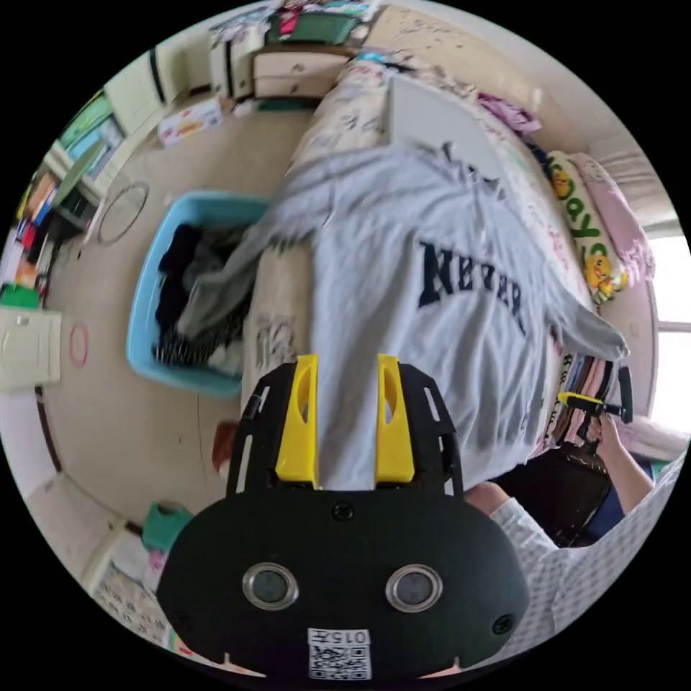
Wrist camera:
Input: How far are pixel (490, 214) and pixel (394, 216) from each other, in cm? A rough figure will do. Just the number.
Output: 27
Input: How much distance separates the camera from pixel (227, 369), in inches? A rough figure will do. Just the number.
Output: 20
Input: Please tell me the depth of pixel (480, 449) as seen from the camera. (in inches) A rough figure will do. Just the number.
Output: 11
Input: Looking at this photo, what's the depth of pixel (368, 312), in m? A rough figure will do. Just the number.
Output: 0.25
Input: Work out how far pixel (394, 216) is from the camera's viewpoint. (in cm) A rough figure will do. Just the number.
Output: 27
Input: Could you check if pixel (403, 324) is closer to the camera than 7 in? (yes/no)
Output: no
